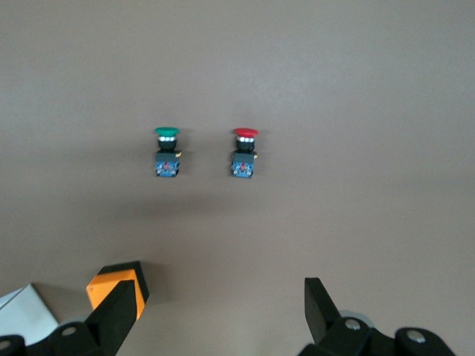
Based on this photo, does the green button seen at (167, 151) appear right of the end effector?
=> No.
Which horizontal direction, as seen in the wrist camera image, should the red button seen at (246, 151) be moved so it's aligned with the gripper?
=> left
